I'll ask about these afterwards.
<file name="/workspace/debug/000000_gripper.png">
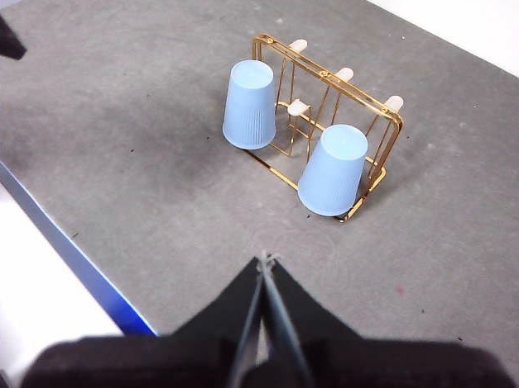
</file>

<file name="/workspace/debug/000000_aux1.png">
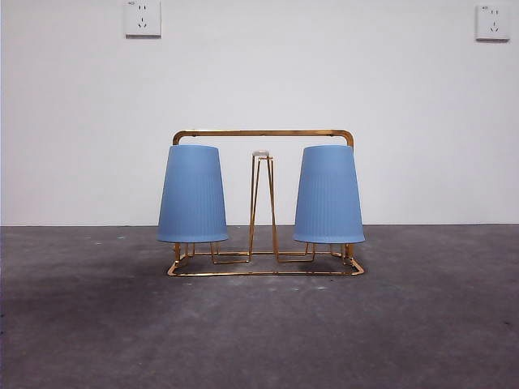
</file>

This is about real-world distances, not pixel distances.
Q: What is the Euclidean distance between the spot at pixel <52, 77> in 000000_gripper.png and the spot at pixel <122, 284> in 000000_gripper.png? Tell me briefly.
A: Roughly 42.1cm.
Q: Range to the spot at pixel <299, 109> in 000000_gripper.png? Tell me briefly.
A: It's 47.2cm away.
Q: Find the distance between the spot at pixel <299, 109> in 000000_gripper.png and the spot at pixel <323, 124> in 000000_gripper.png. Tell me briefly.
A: About 18.0cm, straight-line.
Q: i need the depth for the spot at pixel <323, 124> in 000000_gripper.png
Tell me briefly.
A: 64.1cm or so.
